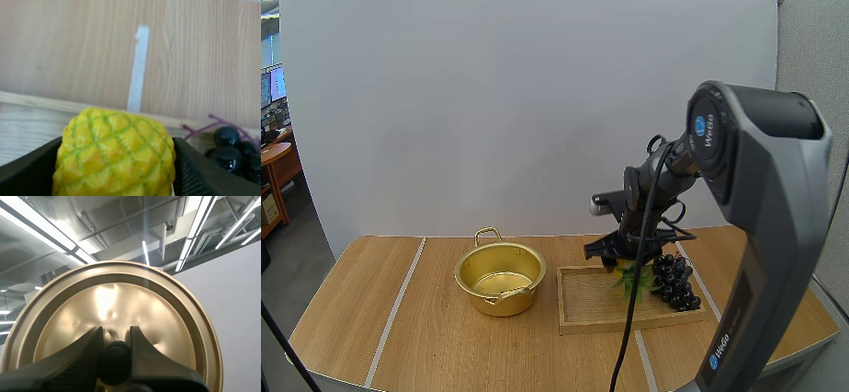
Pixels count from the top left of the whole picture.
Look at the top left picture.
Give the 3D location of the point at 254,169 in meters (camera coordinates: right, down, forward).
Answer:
(0.082, 0.047, 0.131)

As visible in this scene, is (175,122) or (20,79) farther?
(20,79)

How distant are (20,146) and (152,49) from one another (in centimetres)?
14.8

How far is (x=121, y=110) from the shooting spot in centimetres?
19.4

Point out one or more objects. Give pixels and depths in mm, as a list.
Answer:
- pineapple (114, 155): 86 mm

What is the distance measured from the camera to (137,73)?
20.1 cm

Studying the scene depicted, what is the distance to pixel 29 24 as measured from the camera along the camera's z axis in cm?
20.6

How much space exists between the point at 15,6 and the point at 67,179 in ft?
0.648

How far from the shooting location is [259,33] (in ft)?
0.694

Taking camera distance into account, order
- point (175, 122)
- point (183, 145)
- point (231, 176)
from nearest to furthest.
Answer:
point (231, 176), point (183, 145), point (175, 122)

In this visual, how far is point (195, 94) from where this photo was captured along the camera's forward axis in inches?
7.81

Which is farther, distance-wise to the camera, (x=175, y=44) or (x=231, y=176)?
(x=175, y=44)

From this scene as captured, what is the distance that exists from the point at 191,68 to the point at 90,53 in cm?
10.2

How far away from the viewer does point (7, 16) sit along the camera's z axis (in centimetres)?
20.7

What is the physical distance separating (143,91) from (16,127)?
11.5 cm

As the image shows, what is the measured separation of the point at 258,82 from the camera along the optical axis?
0.662ft

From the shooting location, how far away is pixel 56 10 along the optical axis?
21.0cm

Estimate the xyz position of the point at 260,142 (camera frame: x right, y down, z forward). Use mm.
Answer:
(110, 37, 166)
